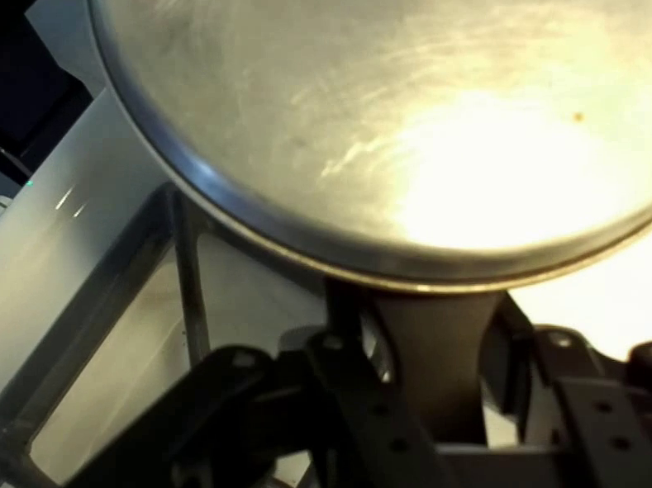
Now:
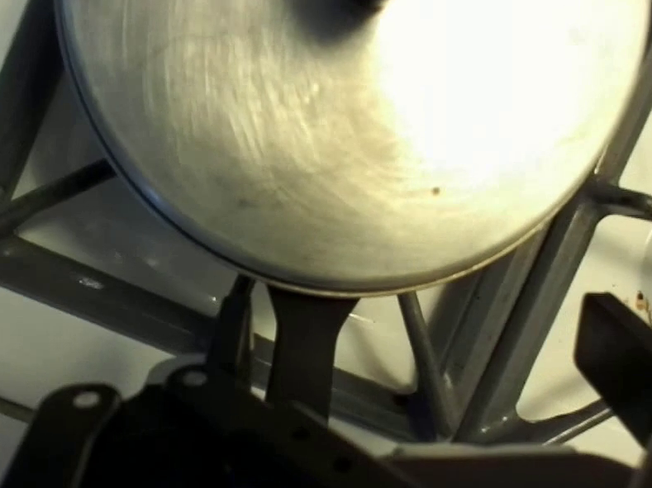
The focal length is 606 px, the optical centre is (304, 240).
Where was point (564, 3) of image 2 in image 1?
out of view
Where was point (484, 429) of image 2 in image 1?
out of view
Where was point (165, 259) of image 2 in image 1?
out of view
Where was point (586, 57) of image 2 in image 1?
out of view
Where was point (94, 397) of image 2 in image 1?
on the gripper
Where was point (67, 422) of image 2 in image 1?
on the gripper
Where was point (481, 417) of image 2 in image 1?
out of view
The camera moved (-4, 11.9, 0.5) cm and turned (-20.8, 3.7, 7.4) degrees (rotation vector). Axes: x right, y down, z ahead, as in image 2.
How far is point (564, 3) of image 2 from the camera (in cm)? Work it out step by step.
In image 1: out of view, so can't triangulate
Estimated depth: about 15.7 cm
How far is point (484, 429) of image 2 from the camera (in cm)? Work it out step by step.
In image 1: out of view, so can't triangulate
Estimated depth: about 26.1 cm
